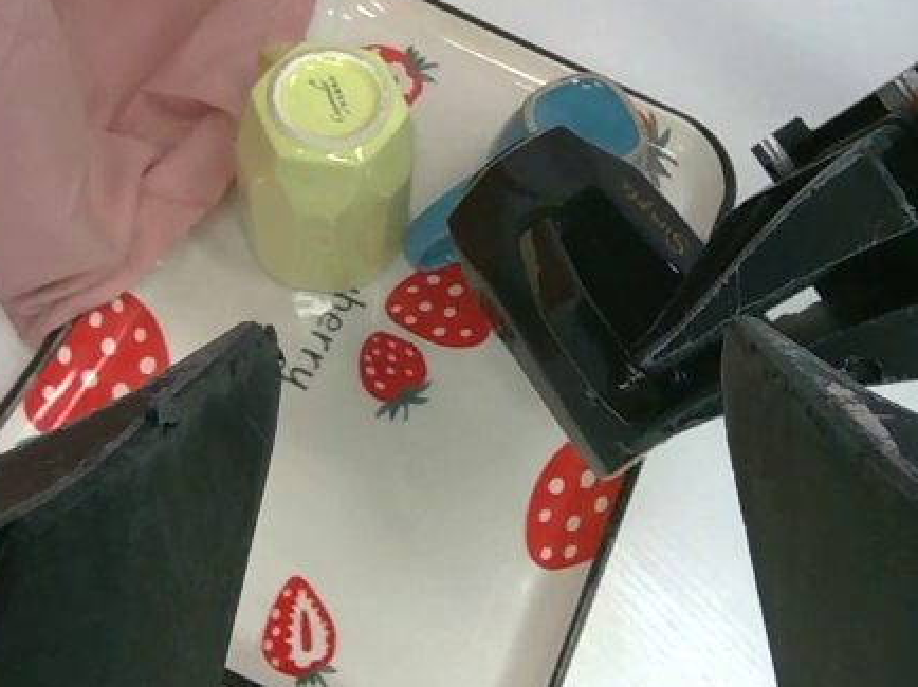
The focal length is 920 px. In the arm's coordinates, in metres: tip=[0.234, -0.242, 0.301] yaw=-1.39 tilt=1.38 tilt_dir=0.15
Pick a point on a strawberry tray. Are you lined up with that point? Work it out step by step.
Strawberry tray: pixel (441, 516)
Going straight down, the gripper lands at: (407, 573)
Offset right in the image ≈ 0.014 m
Offset up in the image ≈ 0.024 m
Image right, in the arm's axes = (cos(yaw), sin(yaw)) = (cos(-1.39), sin(-1.39)) = (0.180, -0.984)
Image up, in the arm's axes = (-sin(yaw), cos(yaw)) = (0.984, 0.180)
Move = offset right × image right + offset up × image up = 0.014 × (0.180, -0.984) + 0.024 × (0.984, 0.180) = (0.026, -0.009) m
Goal = tip + move = (0.234, -0.242) + (0.026, -0.009) = (0.260, -0.251) m
Length of the move = √(0.026² + (-0.009)²) = 0.028 m
Lined up (within 0.02 m)? 0.028 ≥ 0.02, so no
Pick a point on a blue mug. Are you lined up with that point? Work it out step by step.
Blue mug: pixel (578, 104)
Going straight down, the gripper lands at: (407, 573)
Offset right in the image ≈ 0.059 m
Offset up in the image ≈ 0.177 m
Image right, in the arm's axes = (cos(yaw), sin(yaw)) = (cos(-1.39), sin(-1.39)) = (0.180, -0.984)
Image up, in the arm's axes = (-sin(yaw), cos(yaw)) = (0.984, 0.180)
Move = offset right × image right + offset up × image up = 0.059 × (0.180, -0.984) + 0.177 × (0.984, 0.180) = (0.185, -0.026) m
Goal = tip + move = (0.234, -0.242) + (0.185, -0.026) = (0.419, -0.268) m
Length of the move = √(0.185² + (-0.026)²) = 0.187 m
Lined up (within 0.02 m)? 0.187 ≥ 0.02, so no
